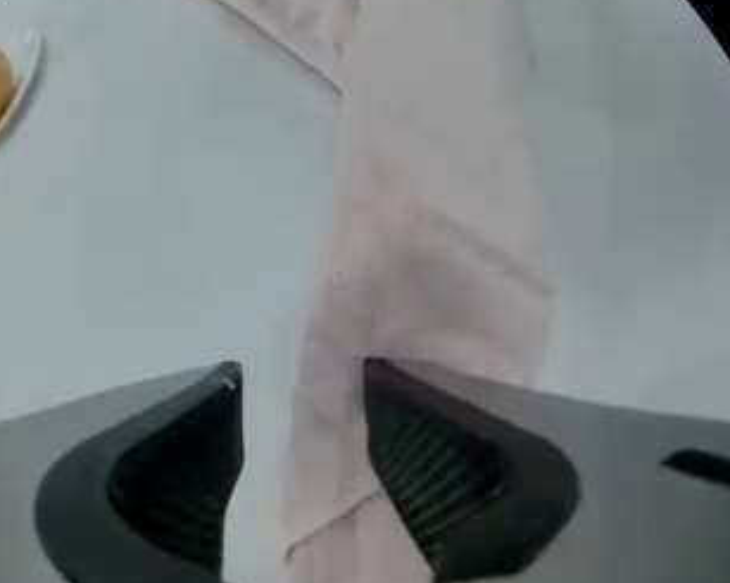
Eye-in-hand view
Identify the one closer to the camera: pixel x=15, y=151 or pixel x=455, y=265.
Pixel x=455, y=265
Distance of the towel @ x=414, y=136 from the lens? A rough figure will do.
6 in
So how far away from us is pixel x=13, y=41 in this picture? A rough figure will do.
8 in
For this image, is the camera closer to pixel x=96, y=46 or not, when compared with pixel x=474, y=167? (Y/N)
N
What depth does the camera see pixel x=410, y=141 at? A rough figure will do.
6 in
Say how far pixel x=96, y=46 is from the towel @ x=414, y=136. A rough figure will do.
10 in
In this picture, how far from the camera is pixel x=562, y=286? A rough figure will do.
6 in
